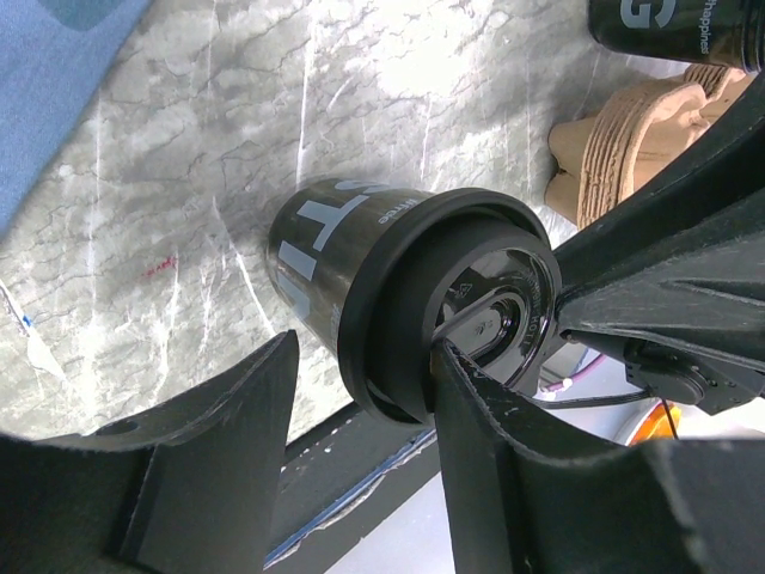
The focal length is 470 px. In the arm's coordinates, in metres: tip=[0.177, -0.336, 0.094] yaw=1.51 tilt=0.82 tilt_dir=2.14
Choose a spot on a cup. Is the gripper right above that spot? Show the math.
Cup: pixel (347, 239)
Spot straight below the gripper: (362, 345)
Offset right in the picture ≈ 0.009 m (measured in the arm's xy plane; from this camera angle, the point appears left of the landing spot)
Offset up in the picture ≈ 0.029 m
Picture right, in the arm's axes = (cos(yaw), sin(yaw)) = (cos(1.51), sin(1.51)) = (0.061, 0.998)
Picture up, in the arm's axes = (-sin(yaw), cos(yaw)) = (-0.998, 0.061)
Move = offset right × picture right + offset up × picture up = 0.009 × (0.061, 0.998) + 0.029 × (-0.998, 0.061) = (-0.028, 0.011) m
Target = tip + move = (0.177, -0.336) + (-0.028, 0.011) = (0.149, -0.325) m
Length of the move = √((-0.028)² + 0.011²) = 0.030 m
Lined up (within 0.02 m)? 0.030 ≥ 0.02, so no
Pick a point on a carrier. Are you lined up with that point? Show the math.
Carrier: pixel (634, 132)
Spot straight below the gripper: (362, 345)
Offset right in the picture ≈ 0.207 m
Offset up in the picture ≈ 0.052 m
Picture right, in the arm's axes = (cos(yaw), sin(yaw)) = (cos(1.51), sin(1.51)) = (0.061, 0.998)
Picture up, in the arm's axes = (-sin(yaw), cos(yaw)) = (-0.998, 0.061)
Move = offset right × picture right + offset up × picture up = 0.207 × (0.061, 0.998) + 0.052 × (-0.998, 0.061) = (-0.039, 0.210) m
Target = tip + move = (0.177, -0.336) + (-0.039, 0.210) = (0.138, -0.126) m
Length of the move = √((-0.039)² + 0.210²) = 0.214 m
Lined up (within 0.02 m)? 0.214 ≥ 0.02, so no
